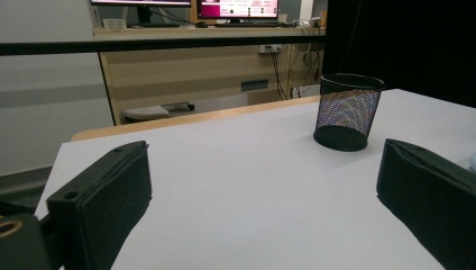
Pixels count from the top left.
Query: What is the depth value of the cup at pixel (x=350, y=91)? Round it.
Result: 32 centimetres
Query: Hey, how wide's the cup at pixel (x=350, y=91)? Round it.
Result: 7 centimetres
